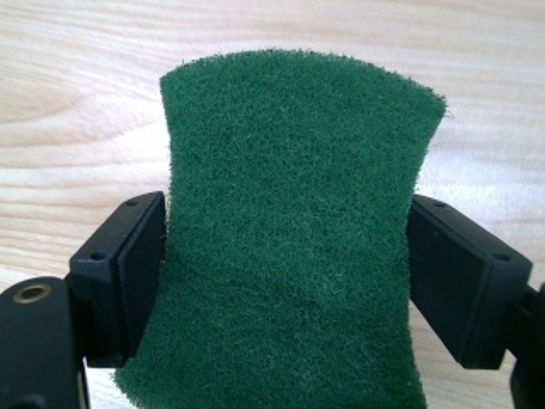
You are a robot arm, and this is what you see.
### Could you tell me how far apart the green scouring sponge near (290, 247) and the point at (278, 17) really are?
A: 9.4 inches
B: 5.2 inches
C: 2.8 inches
B: 5.2 inches

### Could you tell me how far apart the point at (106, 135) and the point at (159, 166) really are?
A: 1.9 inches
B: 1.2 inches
B: 1.2 inches

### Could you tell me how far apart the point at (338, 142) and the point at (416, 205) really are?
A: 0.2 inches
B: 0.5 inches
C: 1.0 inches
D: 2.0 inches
C: 1.0 inches

